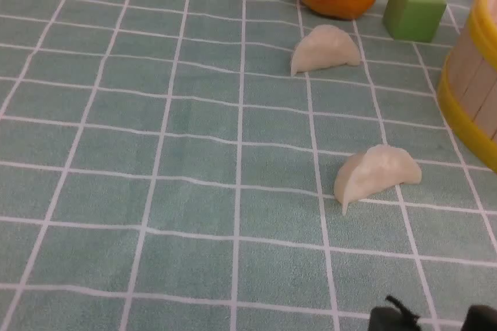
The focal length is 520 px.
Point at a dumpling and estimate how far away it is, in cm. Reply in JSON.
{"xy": [327, 49], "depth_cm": 39.5}
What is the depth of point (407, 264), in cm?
27.5
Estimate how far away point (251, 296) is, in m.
0.248
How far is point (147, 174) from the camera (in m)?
0.297
